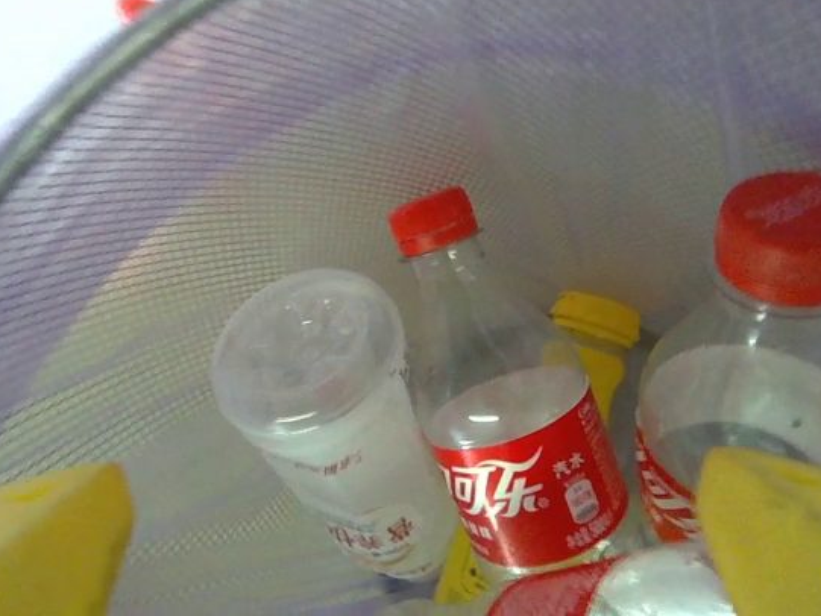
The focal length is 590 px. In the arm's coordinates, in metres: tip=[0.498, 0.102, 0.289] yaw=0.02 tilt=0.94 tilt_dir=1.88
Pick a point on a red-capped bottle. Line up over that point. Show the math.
Red-capped bottle: pixel (510, 419)
Going straight down, the gripper lands at: (546, 507)
Gap right in the image ≈ -0.005 m
Gap up in the image ≈ 0.026 m
Image right, in the arm's axes = (cos(yaw), sin(yaw)) = (cos(0.02), sin(0.02)) = (1.000, 0.020)
Image up, in the arm's axes = (-sin(yaw), cos(yaw)) = (-0.020, 1.000)
Move = gap right × image right + gap up × image up = -0.005 × (1.000, 0.020) + 0.026 × (-0.020, 1.000) = (-0.006, 0.026) m
Goal = tip + move = (0.498, 0.102) + (-0.006, 0.026) = (0.492, 0.128) m
Length of the move = √((-0.006)² + 0.026²) = 0.027 m
Lined up already (within 0.02 m)? 0.027 ≥ 0.02, so no
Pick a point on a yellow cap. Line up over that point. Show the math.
Yellow cap: pixel (588, 313)
Going straight down, the gripper lands at: (546, 507)
Gap right in the image ≈ 0.018 m
Gap up in the image ≈ 0.087 m
Image right, in the arm's axes = (cos(yaw), sin(yaw)) = (cos(0.02), sin(0.02)) = (1.000, 0.020)
Image up, in the arm's axes = (-sin(yaw), cos(yaw)) = (-0.020, 1.000)
Move = gap right × image right + gap up × image up = 0.018 × (1.000, 0.020) + 0.087 × (-0.020, 1.000) = (0.016, 0.087) m
Goal = tip + move = (0.498, 0.102) + (0.016, 0.087) = (0.514, 0.189) m
Length of the move = √(0.016² + 0.087²) = 0.088 m
Lined up already (within 0.02 m)? 0.088 ≥ 0.02, so no
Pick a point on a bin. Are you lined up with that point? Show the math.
Bin: pixel (588, 55)
Going straight down, the gripper lands at: (546, 507)
Gap right in the image ≈ 0.039 m
Gap up in the image ≈ 0.098 m
Image right, in the arm's axes = (cos(yaw), sin(yaw)) = (cos(0.02), sin(0.02)) = (1.000, 0.020)
Image up, in the arm's axes = (-sin(yaw), cos(yaw)) = (-0.020, 1.000)
Move = gap right × image right + gap up × image up = 0.039 × (1.000, 0.020) + 0.098 × (-0.020, 1.000) = (0.037, 0.099) m
Goal = tip + move = (0.498, 0.102) + (0.037, 0.099) = (0.535, 0.201) m
Length of the move = √(0.037² + 0.099²) = 0.106 m
Lined up (within 0.02 m)? 0.106 ≥ 0.02, so no
